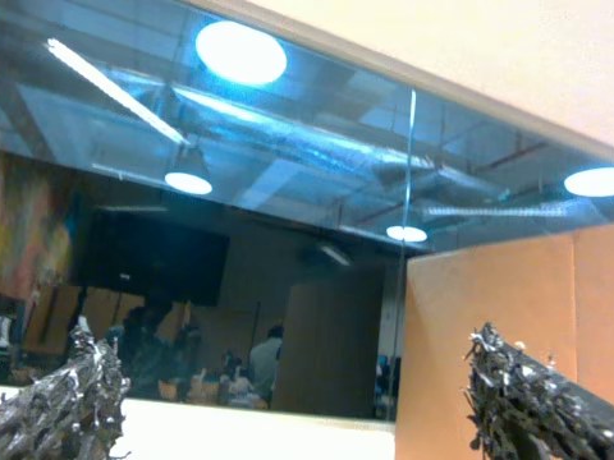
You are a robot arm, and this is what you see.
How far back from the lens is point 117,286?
approx. 1.40 meters
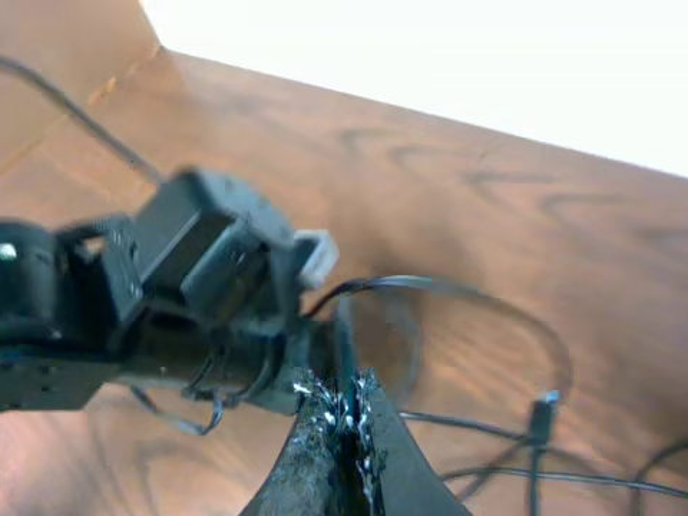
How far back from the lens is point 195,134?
approx. 0.75 meters
